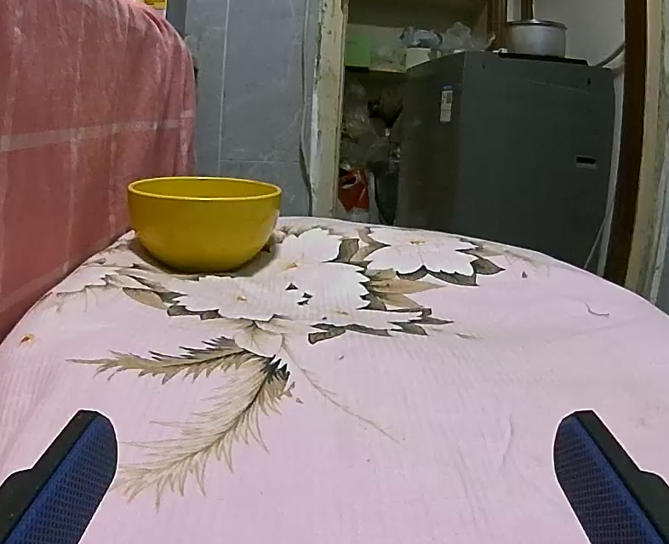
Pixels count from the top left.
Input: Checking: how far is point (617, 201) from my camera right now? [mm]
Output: 1084
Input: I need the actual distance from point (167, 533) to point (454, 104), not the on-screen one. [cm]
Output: 129.3
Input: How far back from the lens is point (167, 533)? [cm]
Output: 14.4
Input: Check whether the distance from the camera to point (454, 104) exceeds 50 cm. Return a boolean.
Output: True
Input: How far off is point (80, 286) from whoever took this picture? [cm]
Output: 32.3
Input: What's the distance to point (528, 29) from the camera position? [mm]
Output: 1356
